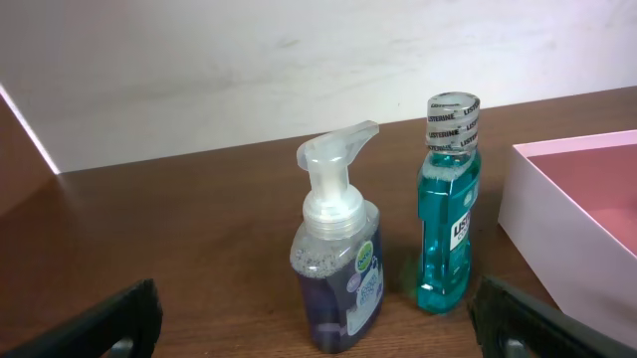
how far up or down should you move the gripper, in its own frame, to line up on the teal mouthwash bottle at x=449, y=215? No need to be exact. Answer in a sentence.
In gripper coordinates, the vertical correction needed to align with the teal mouthwash bottle at x=449, y=215 is 4 cm down.
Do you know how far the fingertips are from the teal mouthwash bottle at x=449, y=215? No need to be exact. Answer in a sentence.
The distance separating the teal mouthwash bottle at x=449, y=215 from the fingertips is 14 cm.
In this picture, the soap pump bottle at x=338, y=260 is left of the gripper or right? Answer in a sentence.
Relative to the end effector, the soap pump bottle at x=338, y=260 falls on the right.
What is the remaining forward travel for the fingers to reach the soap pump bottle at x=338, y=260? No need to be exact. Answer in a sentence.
The forward distance from the fingertips along the approach axis to the soap pump bottle at x=338, y=260 is 9 cm.
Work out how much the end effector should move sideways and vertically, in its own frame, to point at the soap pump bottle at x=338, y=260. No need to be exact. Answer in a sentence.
The in-plane displacement from the gripper axis to the soap pump bottle at x=338, y=260 amounts to 1 cm right and 6 cm down.
